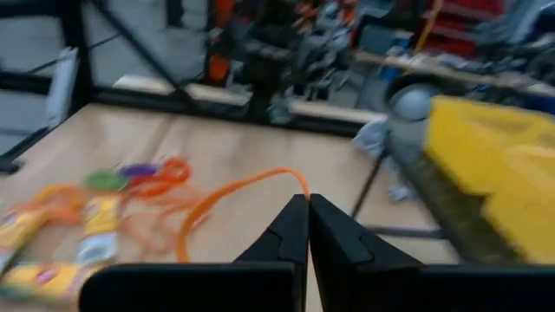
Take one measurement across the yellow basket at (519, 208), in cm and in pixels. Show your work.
Real size ≈ 8.0 cm
Edge pixels: (519, 146), (519, 250)
Size in pixels = 250 − 146 = 104 px
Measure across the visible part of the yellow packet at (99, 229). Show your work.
Real size ≈ 3.4 cm
Edge pixels: (84, 228), (116, 231)
Size in pixels = √((116 − 84)² + (231 − 228)²) = 32 px
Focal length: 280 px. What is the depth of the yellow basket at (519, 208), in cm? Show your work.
Depth = focal length × real size / size in pixels = 280 × 8.0 / 104 = 21.5 cm
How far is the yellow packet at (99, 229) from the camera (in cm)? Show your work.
Depth = focal length × real size / size in pixels = 280 × 3.4 / 32 = 29.8 cm
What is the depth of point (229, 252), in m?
0.345
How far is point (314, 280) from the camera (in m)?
0.334
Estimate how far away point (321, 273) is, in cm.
8.4
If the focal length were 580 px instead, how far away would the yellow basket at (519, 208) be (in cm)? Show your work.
Depth = focal length × real size / size in pixels = 580 × 8.0 / 104 = 44.6 cm
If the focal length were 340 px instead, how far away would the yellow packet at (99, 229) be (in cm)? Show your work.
Depth = focal length × real size / size in pixels = 340 × 3.4 / 32 = 36.1 cm
